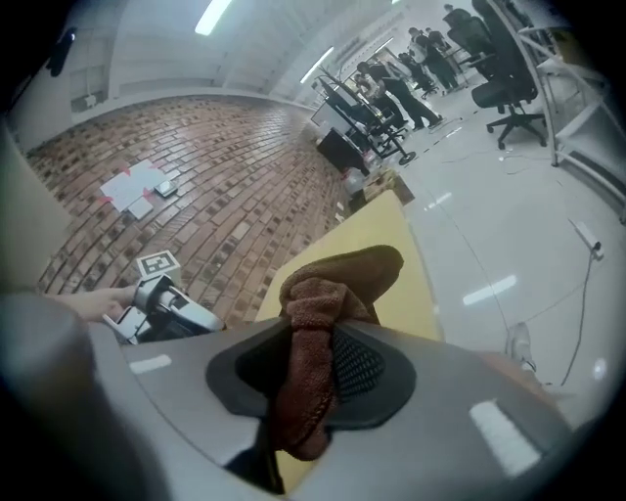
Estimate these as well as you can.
From the lens, the spot at pixel (224, 334) is about 0.07 meters away.
From the lens, the spot at pixel (298, 351) is about 0.09 meters away.
From the lens, the spot at pixel (335, 208) is about 1.50 meters away.
